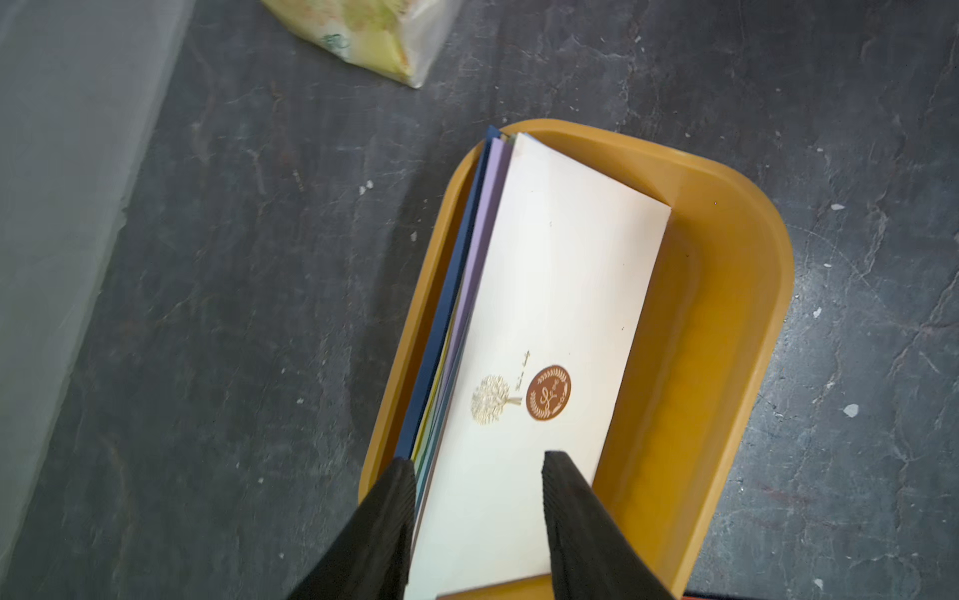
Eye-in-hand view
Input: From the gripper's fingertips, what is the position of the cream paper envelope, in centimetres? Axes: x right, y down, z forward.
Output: [5.0, -7.7, 7.3]
